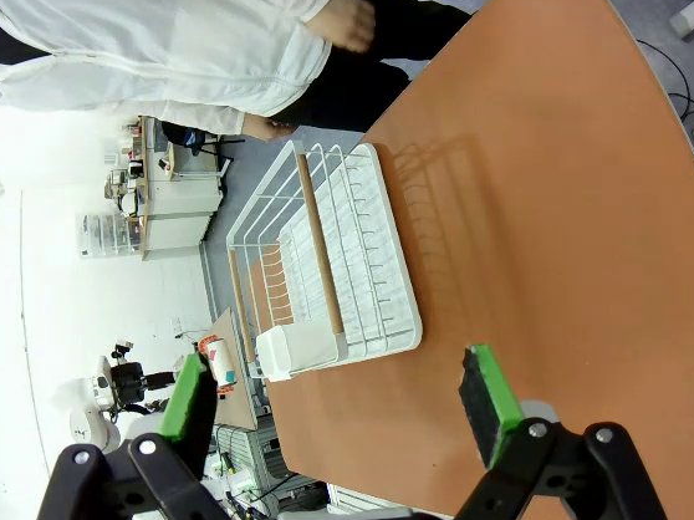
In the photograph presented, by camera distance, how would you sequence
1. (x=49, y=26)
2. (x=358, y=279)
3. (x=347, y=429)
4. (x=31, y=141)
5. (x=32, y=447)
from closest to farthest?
(x=49, y=26)
(x=358, y=279)
(x=347, y=429)
(x=32, y=447)
(x=31, y=141)

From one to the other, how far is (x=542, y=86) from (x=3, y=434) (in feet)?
12.839

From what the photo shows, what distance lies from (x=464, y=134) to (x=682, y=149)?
0.277 m

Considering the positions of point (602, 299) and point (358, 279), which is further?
point (358, 279)

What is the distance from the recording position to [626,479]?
2.91 inches

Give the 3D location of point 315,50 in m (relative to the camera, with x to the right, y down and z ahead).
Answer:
(-0.054, -0.357, 0.710)

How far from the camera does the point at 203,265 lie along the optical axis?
13.152ft

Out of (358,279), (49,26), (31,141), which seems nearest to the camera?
(49,26)

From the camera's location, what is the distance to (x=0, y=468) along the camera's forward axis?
96.74 inches

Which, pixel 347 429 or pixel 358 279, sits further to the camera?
pixel 347 429

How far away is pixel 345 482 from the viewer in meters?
0.871

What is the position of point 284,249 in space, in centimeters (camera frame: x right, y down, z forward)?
(-15.4, -2.6, 109.7)

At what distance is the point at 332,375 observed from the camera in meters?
0.902

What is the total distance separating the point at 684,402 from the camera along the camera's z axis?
28.9cm

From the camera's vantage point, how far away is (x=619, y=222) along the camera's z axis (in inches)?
13.62

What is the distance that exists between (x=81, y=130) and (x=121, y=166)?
0.526 metres

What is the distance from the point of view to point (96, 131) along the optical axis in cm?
326.8

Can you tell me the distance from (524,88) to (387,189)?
0.292m

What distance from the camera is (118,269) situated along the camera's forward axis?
11.729 ft

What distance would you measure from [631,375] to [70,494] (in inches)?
16.35

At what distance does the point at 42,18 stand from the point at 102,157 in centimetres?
351.5

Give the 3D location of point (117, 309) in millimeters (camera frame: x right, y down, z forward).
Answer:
(-1936, 420, 3455)

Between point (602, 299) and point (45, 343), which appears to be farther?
point (45, 343)
